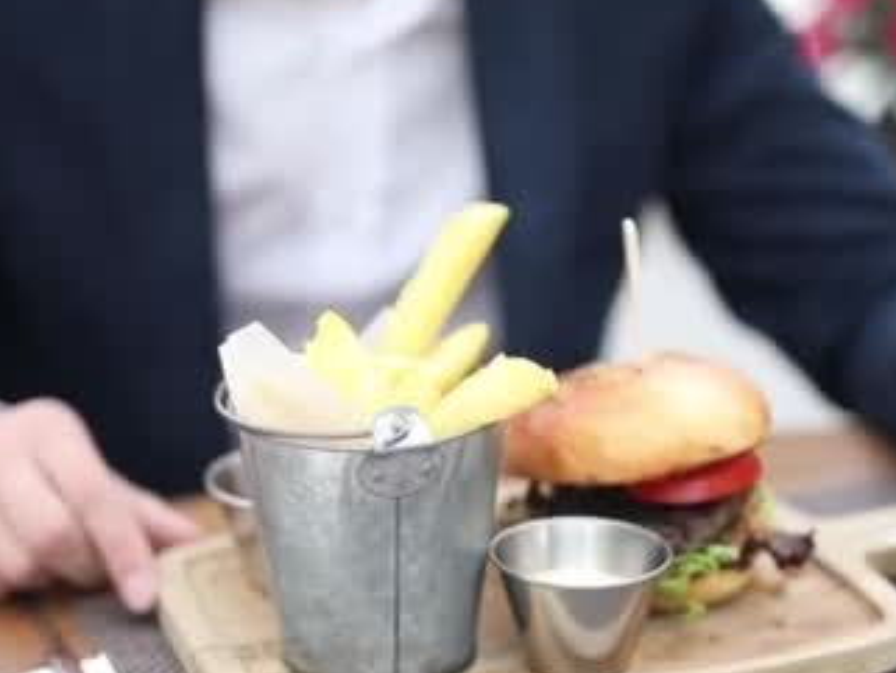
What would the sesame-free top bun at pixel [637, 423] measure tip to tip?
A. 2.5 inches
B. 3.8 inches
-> B. 3.8 inches
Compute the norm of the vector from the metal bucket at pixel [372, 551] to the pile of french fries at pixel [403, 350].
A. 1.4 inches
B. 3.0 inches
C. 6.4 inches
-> B. 3.0 inches
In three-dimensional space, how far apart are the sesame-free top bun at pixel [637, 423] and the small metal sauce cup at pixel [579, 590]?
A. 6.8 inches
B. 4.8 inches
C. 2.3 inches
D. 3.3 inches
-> D. 3.3 inches
